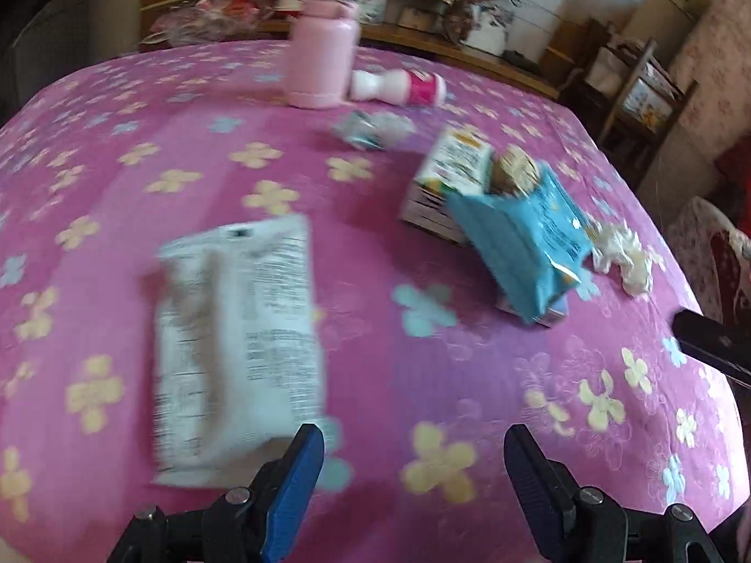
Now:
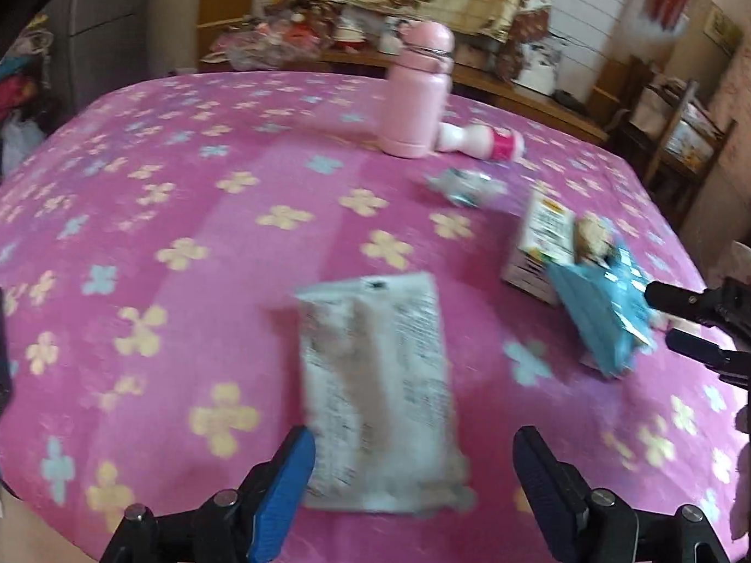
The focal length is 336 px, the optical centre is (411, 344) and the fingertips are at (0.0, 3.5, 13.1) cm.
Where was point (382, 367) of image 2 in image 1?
[224, 320]
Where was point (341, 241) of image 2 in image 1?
[223, 196]
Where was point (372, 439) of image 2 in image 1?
[216, 403]
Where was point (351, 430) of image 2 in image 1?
[198, 394]
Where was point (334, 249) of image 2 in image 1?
[215, 204]
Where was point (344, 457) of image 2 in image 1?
[191, 426]
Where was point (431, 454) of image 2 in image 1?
[278, 418]
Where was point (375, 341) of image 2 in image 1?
[219, 292]
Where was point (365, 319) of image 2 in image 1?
[215, 270]
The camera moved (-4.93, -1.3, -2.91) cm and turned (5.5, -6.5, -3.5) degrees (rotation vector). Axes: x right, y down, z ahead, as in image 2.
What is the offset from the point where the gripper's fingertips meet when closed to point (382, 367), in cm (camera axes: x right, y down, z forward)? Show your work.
In image 1: (224, 320)
Lens distortion: too large to triangulate
Estimated depth ≈ 17.3 cm
Right of the camera = (x - centre x) · depth / focal length = (382 - 411) · 17.3 / 336 = -1.5 cm
Down from the camera = (y - centre y) · depth / focal length = (367 - 344) · 17.3 / 336 = 1.2 cm
Offset = (right, down, depth) - fingertips = (-1.5, 1.2, 17.3) - (0.0, 3.5, 13.1) = (-1.5, -2.3, 4.2) cm
Between the fingers? no
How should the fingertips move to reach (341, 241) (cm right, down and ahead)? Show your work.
In image 1: (223, 196)
Lens distortion: too large to triangulate
Estimated depth ≈ 24.4 cm
Right of the camera ≈ -5.3 cm
Down from the camera ≈ -7.8 cm
Offset = (right, down, depth) - fingertips = (-5.3, -7.8, 24.4) - (0.0, 3.5, 13.1) = (-5.3, -11.3, 11.3) cm
Between the fingers? no
